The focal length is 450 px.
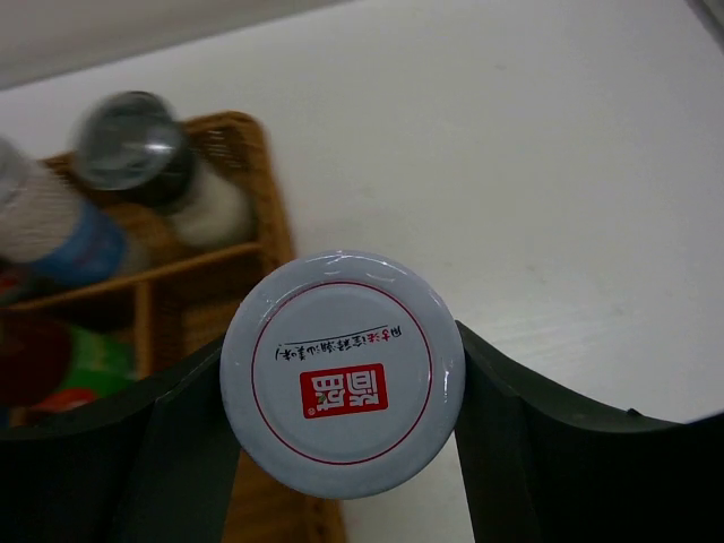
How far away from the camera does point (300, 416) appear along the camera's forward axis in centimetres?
10.3

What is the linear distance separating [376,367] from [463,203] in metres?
0.28

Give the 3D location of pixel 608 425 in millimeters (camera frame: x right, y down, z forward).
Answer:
(34, 21, 62)

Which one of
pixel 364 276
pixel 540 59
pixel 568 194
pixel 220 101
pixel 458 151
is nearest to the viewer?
pixel 364 276

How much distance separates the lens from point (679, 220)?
333mm

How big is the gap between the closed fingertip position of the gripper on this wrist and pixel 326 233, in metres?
0.23

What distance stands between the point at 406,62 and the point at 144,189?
0.29m

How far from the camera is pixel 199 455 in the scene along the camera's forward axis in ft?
0.32

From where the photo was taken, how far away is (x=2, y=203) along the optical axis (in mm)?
237

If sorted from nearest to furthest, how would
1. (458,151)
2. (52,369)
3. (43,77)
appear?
(52,369), (458,151), (43,77)

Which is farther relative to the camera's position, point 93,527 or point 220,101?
point 220,101

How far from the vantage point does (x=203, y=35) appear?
0.49 m

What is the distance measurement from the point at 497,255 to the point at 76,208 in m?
0.29

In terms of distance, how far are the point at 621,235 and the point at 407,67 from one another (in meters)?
0.25

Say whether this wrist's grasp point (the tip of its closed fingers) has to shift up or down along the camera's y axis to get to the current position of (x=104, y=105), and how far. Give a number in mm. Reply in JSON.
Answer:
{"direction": "up", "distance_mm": 117}

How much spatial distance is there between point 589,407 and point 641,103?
0.40 meters

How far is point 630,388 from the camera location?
29.2 cm

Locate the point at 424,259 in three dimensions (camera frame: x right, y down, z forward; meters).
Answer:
(0.047, -0.012, 0.346)

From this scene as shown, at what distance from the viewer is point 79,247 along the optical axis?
11.34 inches

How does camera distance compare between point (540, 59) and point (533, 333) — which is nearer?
point (533, 333)

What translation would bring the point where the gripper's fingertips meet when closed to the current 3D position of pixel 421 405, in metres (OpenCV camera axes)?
(0.018, 0.011, -0.046)

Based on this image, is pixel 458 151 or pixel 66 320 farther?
pixel 458 151

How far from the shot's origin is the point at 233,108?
436 mm

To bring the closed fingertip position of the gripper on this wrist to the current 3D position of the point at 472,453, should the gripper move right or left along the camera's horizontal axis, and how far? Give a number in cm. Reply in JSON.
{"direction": "right", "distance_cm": 3.2}

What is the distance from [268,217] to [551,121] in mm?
257

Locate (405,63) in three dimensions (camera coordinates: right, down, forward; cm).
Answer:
(4.0, -20.5, 42.9)

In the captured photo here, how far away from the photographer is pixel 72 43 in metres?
0.50
